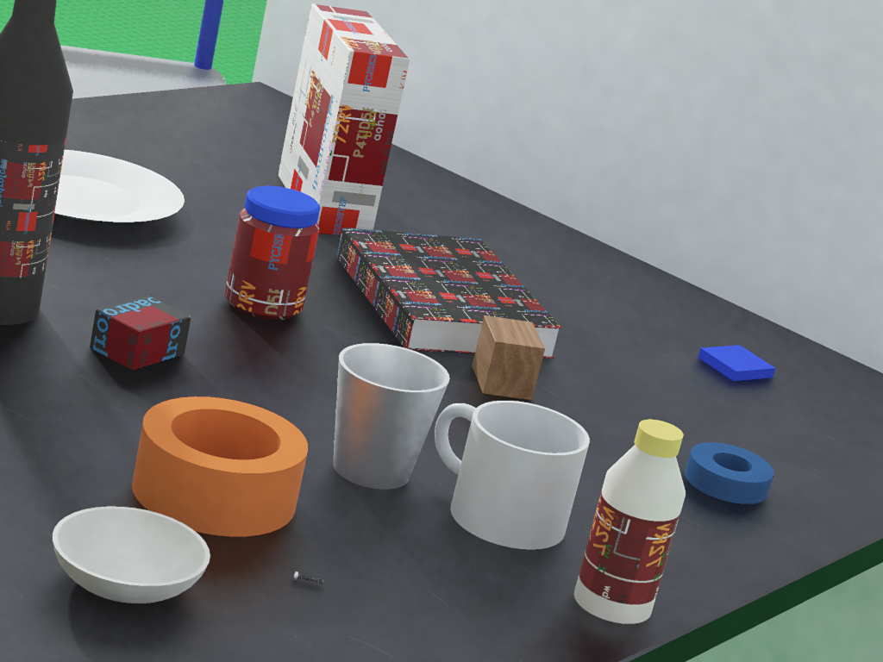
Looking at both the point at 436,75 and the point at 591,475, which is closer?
the point at 591,475

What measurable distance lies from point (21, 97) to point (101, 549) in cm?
40.3

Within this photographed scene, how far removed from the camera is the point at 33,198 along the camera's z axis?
1591mm

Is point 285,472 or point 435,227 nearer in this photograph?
point 285,472

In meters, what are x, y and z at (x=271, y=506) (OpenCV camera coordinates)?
(-0.115, 0.118, 1.394)

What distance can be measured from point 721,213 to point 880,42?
24.0 cm

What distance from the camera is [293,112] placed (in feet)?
6.80

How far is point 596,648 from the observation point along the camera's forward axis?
1353 mm

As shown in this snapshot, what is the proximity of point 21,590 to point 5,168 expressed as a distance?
42.2 cm

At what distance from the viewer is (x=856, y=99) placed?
1.93 meters

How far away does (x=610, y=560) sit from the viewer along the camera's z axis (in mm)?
1379

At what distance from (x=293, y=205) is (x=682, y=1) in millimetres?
519

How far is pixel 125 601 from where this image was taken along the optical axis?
4.140 feet

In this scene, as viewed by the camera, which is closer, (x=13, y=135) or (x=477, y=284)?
(x=13, y=135)

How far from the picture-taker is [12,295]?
1.62 m

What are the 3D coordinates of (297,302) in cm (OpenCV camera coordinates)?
(-12.2, -2.4, 175.4)

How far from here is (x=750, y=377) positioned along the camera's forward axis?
1.86 m

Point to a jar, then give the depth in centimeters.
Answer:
(272, 252), 172.2 centimeters

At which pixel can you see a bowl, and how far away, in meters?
(129,553), 1.326 meters
